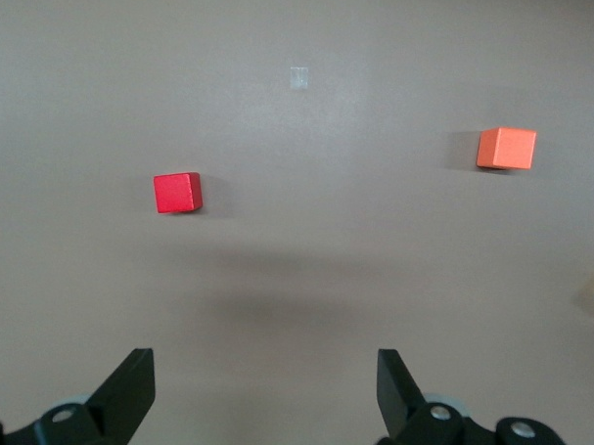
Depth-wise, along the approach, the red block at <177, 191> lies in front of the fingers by 0.338 metres.
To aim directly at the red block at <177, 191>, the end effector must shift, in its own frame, up.
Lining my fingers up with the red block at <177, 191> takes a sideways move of 0.138 metres to the left.
